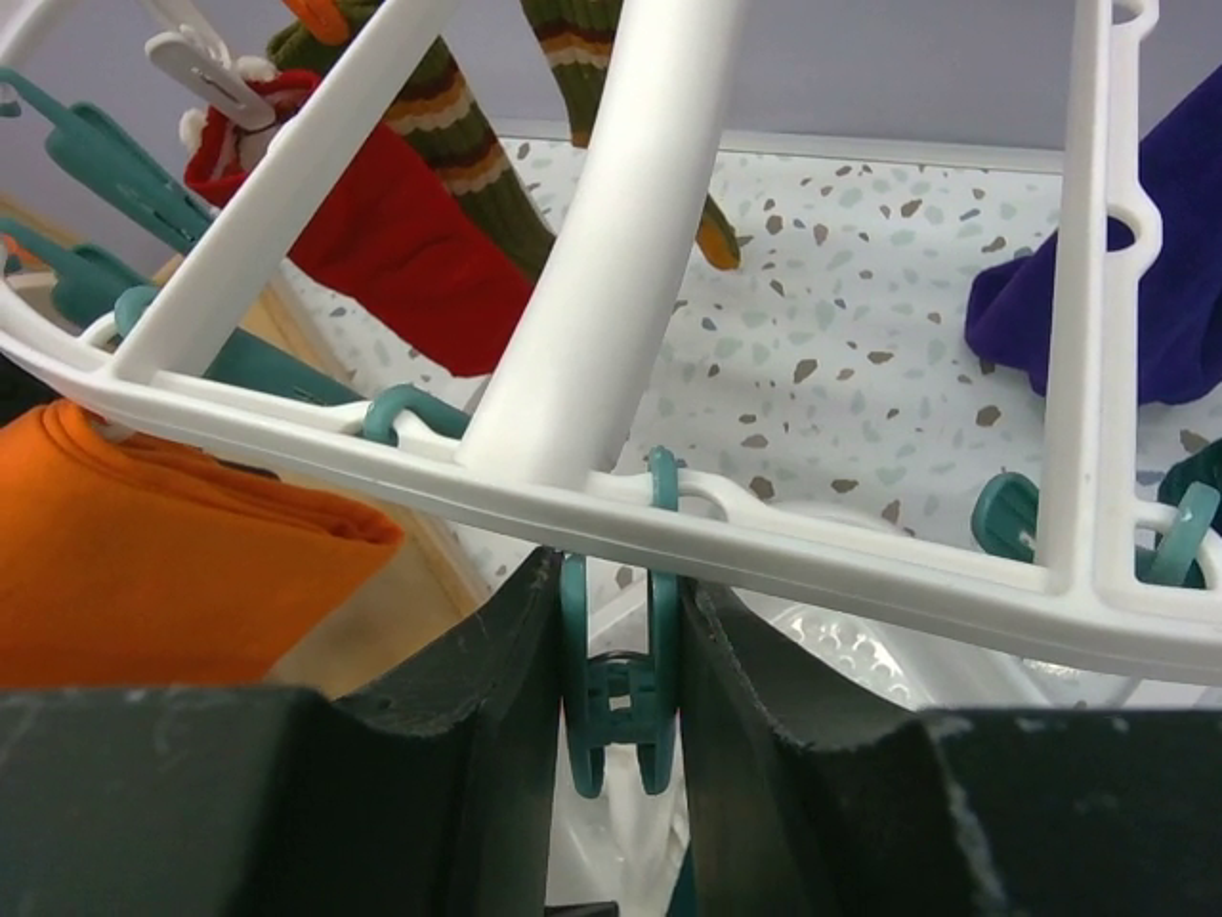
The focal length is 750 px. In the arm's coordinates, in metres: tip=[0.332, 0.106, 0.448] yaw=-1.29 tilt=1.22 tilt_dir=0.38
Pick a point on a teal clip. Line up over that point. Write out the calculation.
Teal clip: at (619, 698)
Where the gripper would land: (619, 560)
Offset right in the image ≈ 0.006 m
Offset up in the image ≈ -0.027 m
Image right, in the arm's axes = (cos(yaw), sin(yaw)) = (cos(-1.29), sin(-1.29)) = (0.277, -0.961)
Image up, in the arm's axes = (-sin(yaw), cos(yaw)) = (0.961, 0.277)
Move = offset right · image right + offset up · image up = 0.006 · (0.277, -0.961) + (-0.027) · (0.961, 0.277) = (-0.024, -0.013) m
New position = tip + move = (0.332, 0.106) + (-0.024, -0.013) = (0.308, 0.093) m
Length of the move = √((-0.024)² + (-0.013)²) = 0.027 m
Lined up before the move (within 0.02 m)? 0.027 ≥ 0.02, so no
